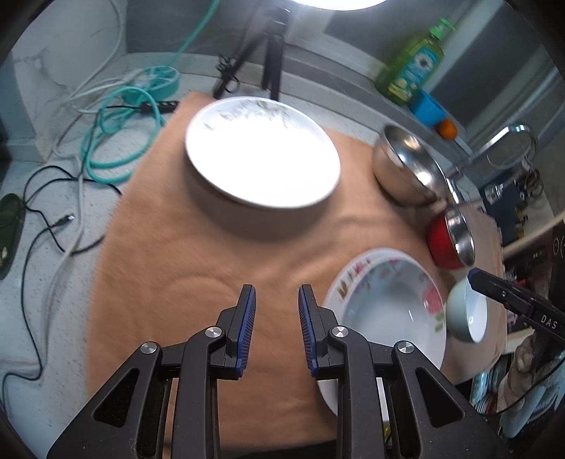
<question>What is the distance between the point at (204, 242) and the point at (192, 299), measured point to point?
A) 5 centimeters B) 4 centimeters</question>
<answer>A</answer>
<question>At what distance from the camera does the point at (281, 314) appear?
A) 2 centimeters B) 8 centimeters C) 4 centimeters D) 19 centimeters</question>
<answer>D</answer>
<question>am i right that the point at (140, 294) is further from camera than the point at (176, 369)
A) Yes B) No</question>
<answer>A</answer>
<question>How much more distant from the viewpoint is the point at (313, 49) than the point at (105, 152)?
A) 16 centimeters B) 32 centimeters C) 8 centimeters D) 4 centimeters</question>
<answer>A</answer>
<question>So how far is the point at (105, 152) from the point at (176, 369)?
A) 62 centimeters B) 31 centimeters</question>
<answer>B</answer>
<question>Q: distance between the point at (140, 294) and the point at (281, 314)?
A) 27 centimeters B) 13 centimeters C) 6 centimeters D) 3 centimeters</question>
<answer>B</answer>
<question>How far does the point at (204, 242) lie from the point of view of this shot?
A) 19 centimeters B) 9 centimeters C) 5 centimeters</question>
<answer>A</answer>
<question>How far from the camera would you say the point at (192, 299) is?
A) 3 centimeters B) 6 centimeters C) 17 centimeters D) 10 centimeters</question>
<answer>C</answer>
